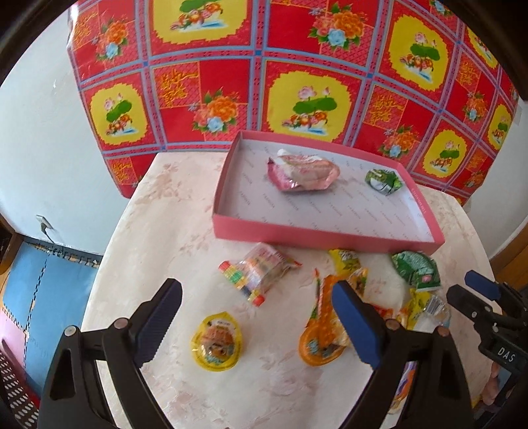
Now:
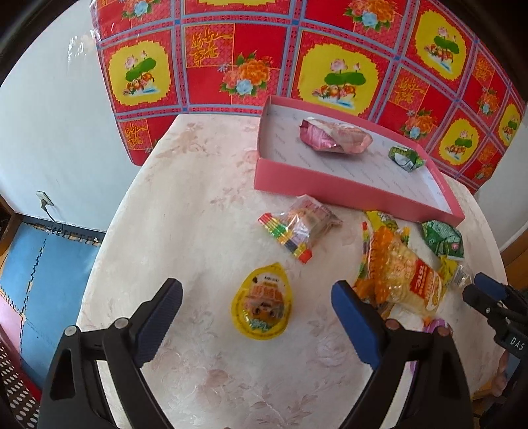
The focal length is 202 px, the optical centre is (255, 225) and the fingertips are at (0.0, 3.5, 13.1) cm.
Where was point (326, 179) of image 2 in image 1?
[277, 230]
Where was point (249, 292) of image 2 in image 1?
[205, 334]
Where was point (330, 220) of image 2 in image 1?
[285, 265]
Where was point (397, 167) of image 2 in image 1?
[373, 192]
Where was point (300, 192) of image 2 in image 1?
[257, 239]
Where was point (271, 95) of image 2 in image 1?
[241, 130]
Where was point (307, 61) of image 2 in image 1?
[274, 92]
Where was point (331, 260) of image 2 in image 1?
[286, 302]
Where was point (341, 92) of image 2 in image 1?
[312, 120]
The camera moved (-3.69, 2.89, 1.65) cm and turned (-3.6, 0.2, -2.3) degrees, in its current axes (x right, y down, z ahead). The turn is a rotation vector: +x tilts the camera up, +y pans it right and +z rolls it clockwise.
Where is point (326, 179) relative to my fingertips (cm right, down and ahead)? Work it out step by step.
Match in image 1: (277, 230)
Lens distortion: small
Without the rotation = (277, 230) rotated by (3.6, -0.2, 2.3) degrees = (276, 218)
Parallax in x = 276 - 326 = -50 px
Pixels from centre = 276 - 255 = 21 px
Depth = (focal length * move right - pixels from centre * move ahead) / parallax = (202 * (-3.69) - 21 * 1.65) / (-50) = (-745.38 - 34.65) / (-50) = -780.03 / (-50) = 15.6 cm
Right of the camera ≈ 5.8 cm
Down from the camera ≈ -3.7 cm
From the fingertips = (right, down, depth) - fingertips = (5.8, -3.7, 15.6) - (0.0, 3.5, 13.1) = (5.8, -7.2, 2.5) cm
Would closing now pinch that exact spot? no
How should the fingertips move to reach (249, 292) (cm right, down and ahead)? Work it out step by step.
Match in image 1: (205, 334)
Lens distortion: too large to triangulate
Depth ≈ 11.6 cm
Right of the camera ≈ -0.3 cm
Down from the camera ≈ 4.0 cm
From the fingertips = (right, down, depth) - fingertips = (-0.3, 4.0, 11.6) - (0.0, 3.5, 13.1) = (-0.3, 0.5, -1.5) cm
Would closing now pinch that exact spot? yes
